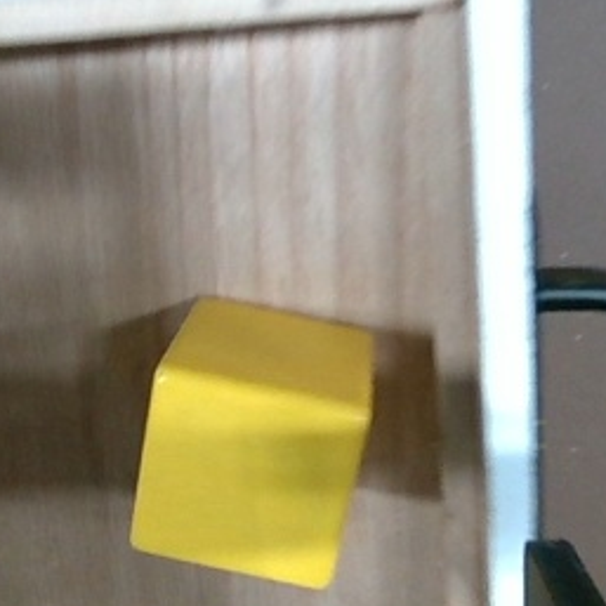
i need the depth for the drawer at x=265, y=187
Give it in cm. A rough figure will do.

23 cm

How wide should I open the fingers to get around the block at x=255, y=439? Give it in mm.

48 mm

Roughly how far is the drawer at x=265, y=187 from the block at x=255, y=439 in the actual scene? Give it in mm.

65 mm

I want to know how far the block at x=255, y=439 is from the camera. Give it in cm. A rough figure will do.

20 cm

